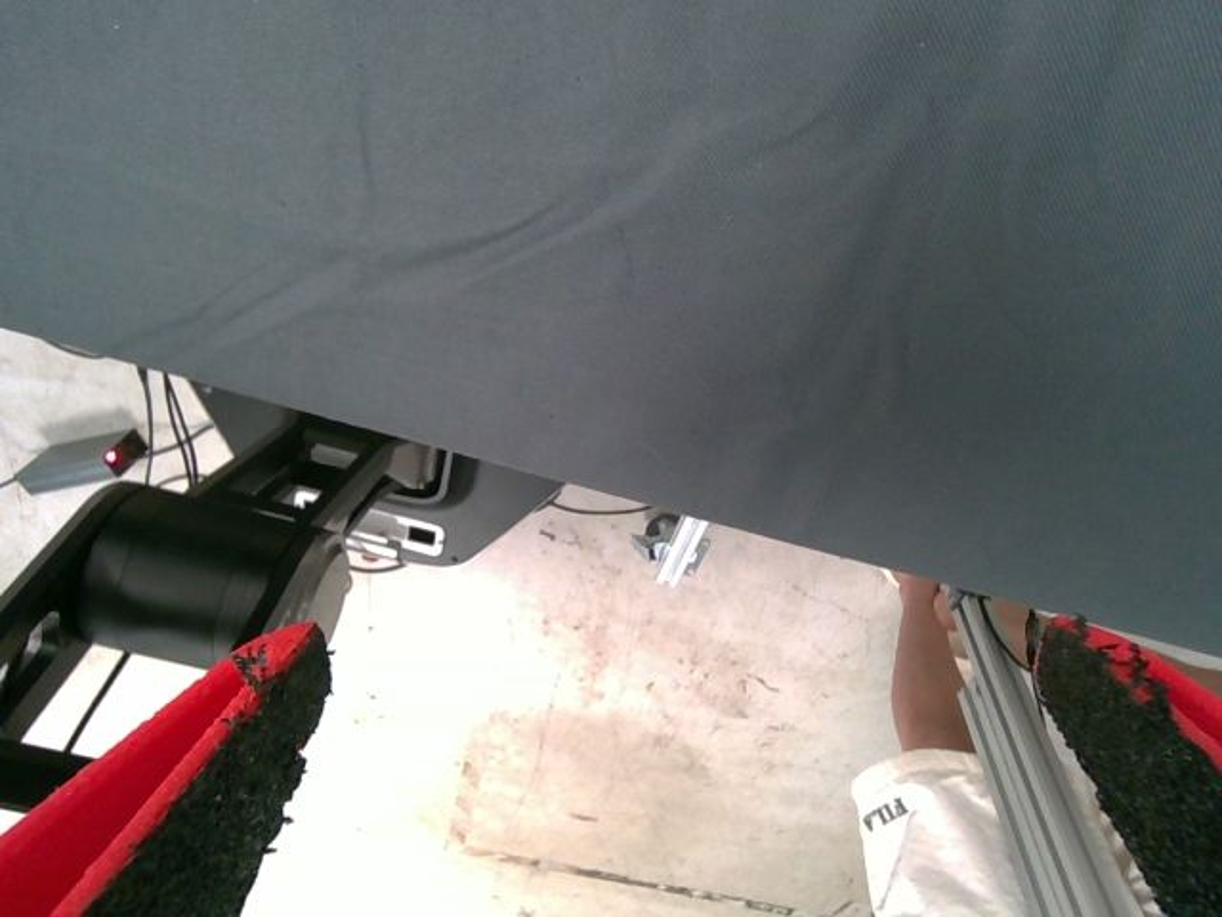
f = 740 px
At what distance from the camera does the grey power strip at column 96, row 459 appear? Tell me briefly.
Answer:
The grey power strip at column 96, row 459 lies at roughly 136.8 centimetres from the camera.
